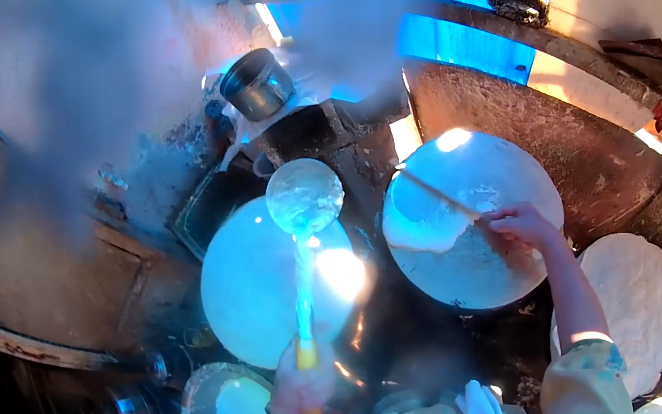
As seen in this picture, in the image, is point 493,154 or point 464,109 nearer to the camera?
point 493,154

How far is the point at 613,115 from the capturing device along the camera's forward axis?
15.05 inches

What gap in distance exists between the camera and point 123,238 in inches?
34.20

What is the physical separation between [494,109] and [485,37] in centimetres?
22.2

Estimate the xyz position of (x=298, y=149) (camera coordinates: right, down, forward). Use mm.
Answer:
(-83, -145, 717)

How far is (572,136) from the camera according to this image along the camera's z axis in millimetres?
519

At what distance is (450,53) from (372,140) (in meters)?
0.324

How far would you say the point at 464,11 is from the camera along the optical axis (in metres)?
0.430

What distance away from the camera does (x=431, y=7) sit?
0.475 m

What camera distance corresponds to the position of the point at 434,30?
1.939 feet

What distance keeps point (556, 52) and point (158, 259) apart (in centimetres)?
144.2

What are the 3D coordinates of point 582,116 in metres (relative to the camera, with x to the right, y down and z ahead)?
(0.571, -0.213, 0.452)

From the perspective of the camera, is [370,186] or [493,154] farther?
[370,186]

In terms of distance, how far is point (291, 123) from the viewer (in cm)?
70.1

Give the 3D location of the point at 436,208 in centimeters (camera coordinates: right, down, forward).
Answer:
(19.7, 0.3, 51.9)

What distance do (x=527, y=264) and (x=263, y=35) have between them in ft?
3.654

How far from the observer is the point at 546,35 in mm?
347

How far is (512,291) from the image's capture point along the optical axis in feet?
1.402

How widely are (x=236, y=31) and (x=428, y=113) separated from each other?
0.751 m

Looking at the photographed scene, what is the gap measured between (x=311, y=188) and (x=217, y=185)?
2.486 ft
